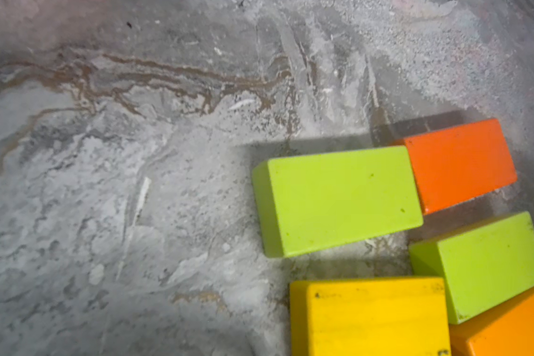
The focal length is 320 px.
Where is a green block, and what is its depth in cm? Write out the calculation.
Location: (331, 199)
Edge pixels: (329, 153), (345, 243)
Size in pixels = √((345 − 329)² + (243 − 153)²) = 91 px
True size ≈ 2.8 cm
Depth = focal length × true size ÷ size in pixels = 320 × 2.8 ÷ 91 = 9.8 cm
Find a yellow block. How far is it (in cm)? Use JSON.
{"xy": [369, 327], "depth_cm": 10.0}
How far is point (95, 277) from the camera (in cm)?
8.7
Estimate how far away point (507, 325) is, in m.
0.121
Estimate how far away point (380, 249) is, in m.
0.123
